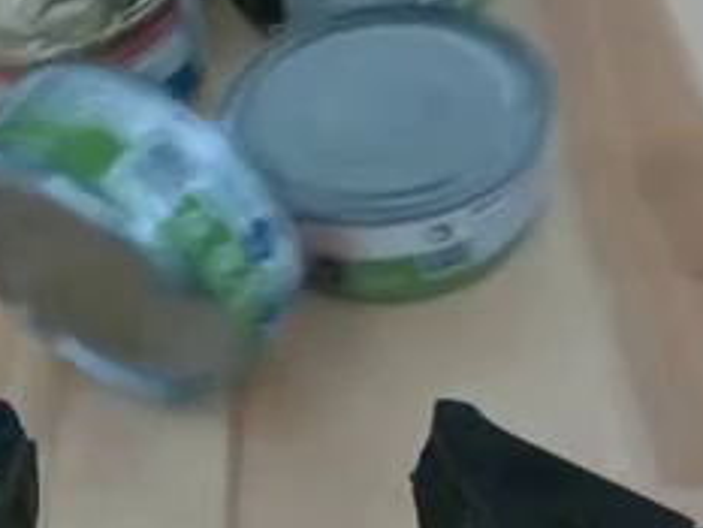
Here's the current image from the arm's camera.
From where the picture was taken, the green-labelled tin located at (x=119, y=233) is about 18.3 centimeters away.
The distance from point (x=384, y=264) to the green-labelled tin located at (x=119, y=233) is 8.7 centimeters.
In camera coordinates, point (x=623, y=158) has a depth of 29.6 centimeters.
